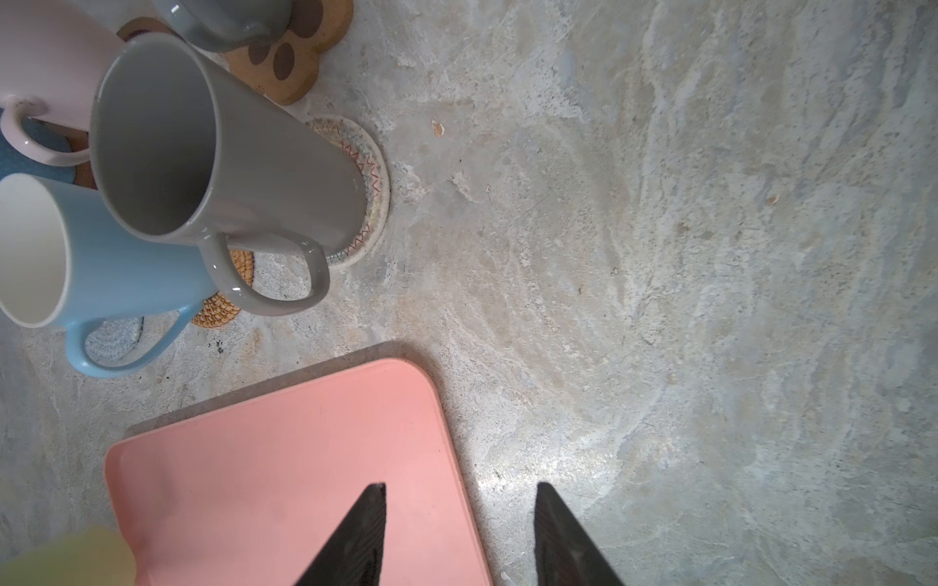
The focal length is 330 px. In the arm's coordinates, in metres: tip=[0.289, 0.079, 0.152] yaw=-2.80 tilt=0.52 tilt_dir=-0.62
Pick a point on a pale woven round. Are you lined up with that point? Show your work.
Pale woven round: pixel (337, 129)
Going straight down, the gripper lands at: (511, 383)
Gap right in the picture ≈ -0.128 m
Gap up in the picture ≈ 0.173 m
Picture right, in the arm's axes = (cos(yaw), sin(yaw)) = (cos(-2.80), sin(-2.80)) = (-0.942, -0.335)
Picture up, in the arm's axes = (-sin(yaw), cos(yaw)) = (0.335, -0.942)
Move = gap right * picture right + gap up * picture up = -0.128 * (-0.942, -0.335) + 0.173 * (0.335, -0.942) = (0.179, -0.120) m
Target = tip + move = (0.289, 0.079) + (0.179, -0.120) = (0.468, -0.041) m
Length of the move = sqrt(0.179^2 + (-0.120)^2) = 0.216 m
Lined up (within 0.02 m)? 0.216 >= 0.02, so no
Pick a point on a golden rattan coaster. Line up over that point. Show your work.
Golden rattan coaster: pixel (206, 320)
Going straight down, the gripper lands at: (511, 383)
Gap right in the picture ≈ -0.274 m
Gap up in the picture ≈ 0.037 m
Picture right, in the arm's axes = (cos(yaw), sin(yaw)) = (cos(-2.80), sin(-2.80)) = (-0.942, -0.335)
Picture up, in the arm's axes = (-sin(yaw), cos(yaw)) = (0.335, -0.942)
Move = gap right * picture right + gap up * picture up = -0.274 * (-0.942, -0.335) + 0.037 * (0.335, -0.942) = (0.271, 0.057) m
Target = tip + move = (0.289, 0.079) + (0.271, 0.057) = (0.560, 0.136) m
Length of the move = sqrt(0.271^2 + 0.057^2) = 0.277 m
Lined up before the move (within 0.02 m)? 0.277 >= 0.02, so no
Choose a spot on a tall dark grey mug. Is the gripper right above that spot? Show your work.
Tall dark grey mug: pixel (259, 159)
Going straight down, the gripper lands at: (511, 383)
Gap right in the picture ≈ -0.103 m
Gap up in the picture ≈ 0.115 m
Picture right, in the arm's axes = (cos(yaw), sin(yaw)) = (cos(-2.80), sin(-2.80)) = (-0.942, -0.335)
Picture up, in the arm's axes = (-sin(yaw), cos(yaw)) = (0.335, -0.942)
Move = gap right * picture right + gap up * picture up = -0.103 * (-0.942, -0.335) + 0.115 * (0.335, -0.942) = (0.136, -0.074) m
Target = tip + move = (0.289, 0.079) + (0.136, -0.074) = (0.425, 0.005) m
Length of the move = sqrt(0.136^2 + (-0.074)^2) = 0.155 m
Lined up (within 0.02 m)? 0.155 >= 0.02, so no
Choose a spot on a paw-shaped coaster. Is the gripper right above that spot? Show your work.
Paw-shaped coaster: pixel (278, 68)
Going straight down, the gripper lands at: (511, 383)
Gap right in the picture ≈ -0.178 m
Gap up in the picture ≈ 0.222 m
Picture right, in the arm's axes = (cos(yaw), sin(yaw)) = (cos(-2.80), sin(-2.80)) = (-0.942, -0.335)
Picture up, in the arm's axes = (-sin(yaw), cos(yaw)) = (0.335, -0.942)
Move = gap right * picture right + gap up * picture up = -0.178 * (-0.942, -0.335) + 0.222 * (0.335, -0.942) = (0.242, -0.149) m
Target = tip + move = (0.289, 0.079) + (0.242, -0.149) = (0.531, -0.070) m
Length of the move = sqrt(0.242^2 + (-0.149)^2) = 0.284 m
Lined up (within 0.02 m)? 0.284 >= 0.02, so no
